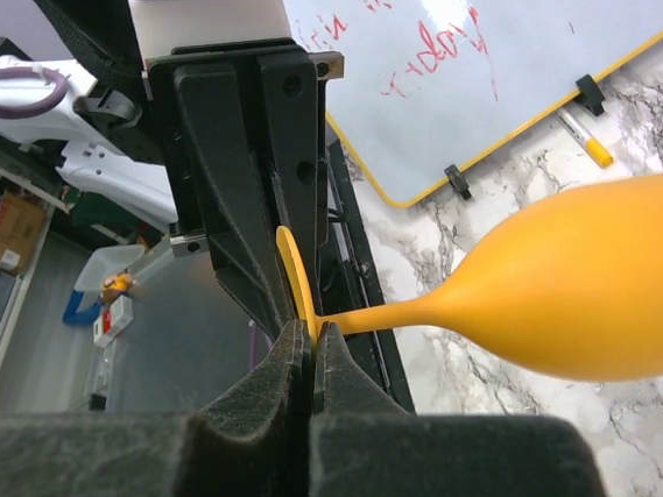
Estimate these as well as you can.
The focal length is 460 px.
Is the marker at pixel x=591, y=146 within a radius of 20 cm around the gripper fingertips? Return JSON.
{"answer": false}
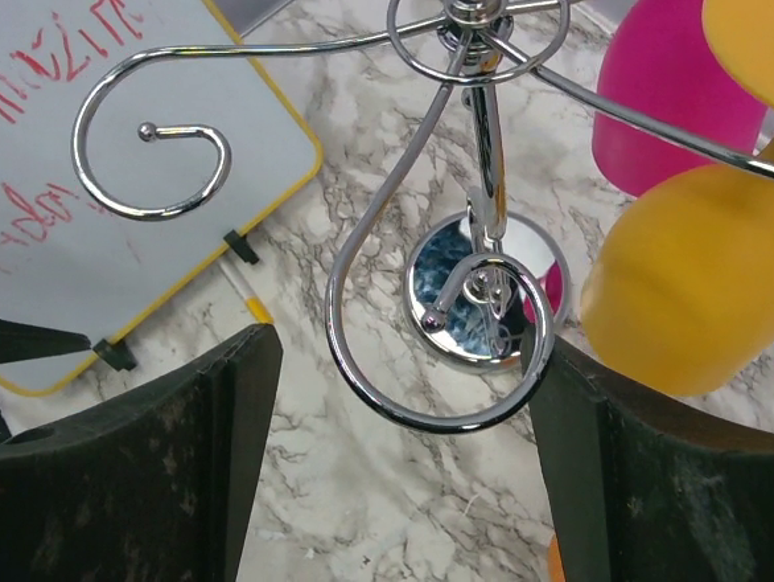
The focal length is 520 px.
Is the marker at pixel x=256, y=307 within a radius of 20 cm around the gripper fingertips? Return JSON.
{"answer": false}
